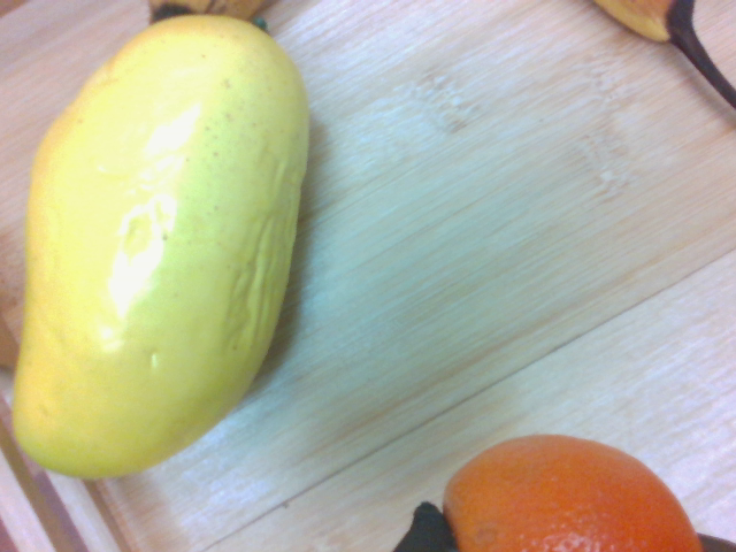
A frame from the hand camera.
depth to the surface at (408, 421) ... 0.323 meters
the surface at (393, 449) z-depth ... 0.322 meters
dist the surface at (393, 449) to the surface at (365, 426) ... 0.017 meters
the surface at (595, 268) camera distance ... 0.326 meters
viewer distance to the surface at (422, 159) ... 0.331 meters
